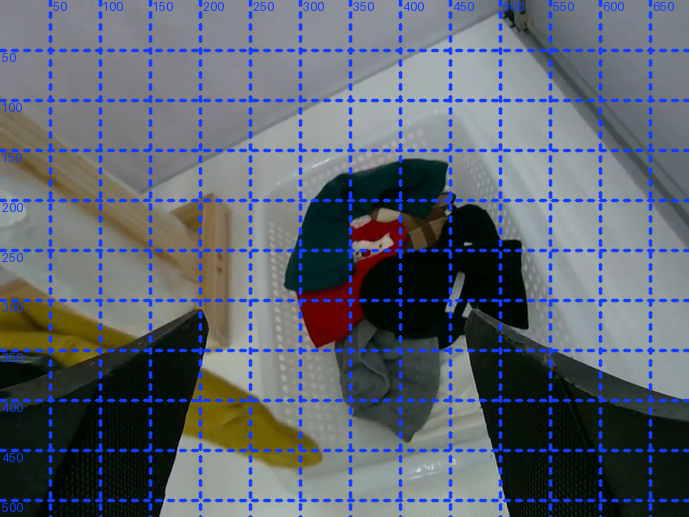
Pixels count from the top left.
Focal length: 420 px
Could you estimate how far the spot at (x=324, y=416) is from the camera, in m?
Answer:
0.413 m
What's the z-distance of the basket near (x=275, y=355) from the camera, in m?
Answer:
0.397 m
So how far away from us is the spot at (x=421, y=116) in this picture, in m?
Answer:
0.464 m
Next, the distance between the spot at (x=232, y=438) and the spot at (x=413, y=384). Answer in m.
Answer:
0.228 m
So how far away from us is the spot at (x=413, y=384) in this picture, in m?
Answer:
0.408 m
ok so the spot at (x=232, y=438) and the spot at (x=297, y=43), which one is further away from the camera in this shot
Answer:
the spot at (x=297, y=43)
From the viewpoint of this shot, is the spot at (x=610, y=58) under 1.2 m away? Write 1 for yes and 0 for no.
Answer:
1
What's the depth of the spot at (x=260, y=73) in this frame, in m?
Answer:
0.697 m
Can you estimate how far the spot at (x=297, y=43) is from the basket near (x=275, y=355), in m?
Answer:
0.513 m
